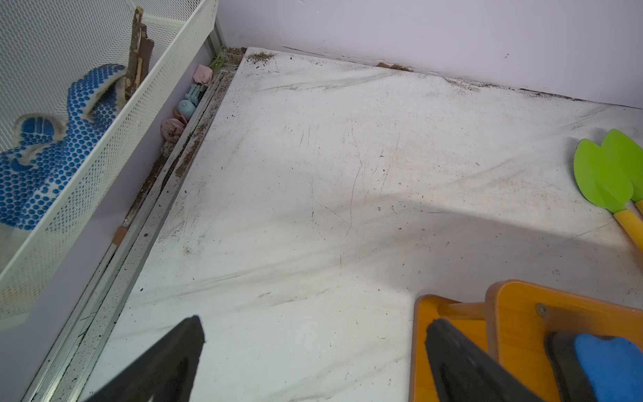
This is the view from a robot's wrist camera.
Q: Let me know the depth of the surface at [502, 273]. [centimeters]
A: 31.0 centimeters.
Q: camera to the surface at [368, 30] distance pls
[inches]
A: 16.5 inches.
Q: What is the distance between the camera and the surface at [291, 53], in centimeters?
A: 47.2 centimeters.
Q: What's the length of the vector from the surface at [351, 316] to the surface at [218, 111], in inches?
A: 14.9 inches.
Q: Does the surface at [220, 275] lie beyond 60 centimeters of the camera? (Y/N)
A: N.
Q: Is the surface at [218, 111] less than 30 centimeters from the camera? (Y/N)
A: N.
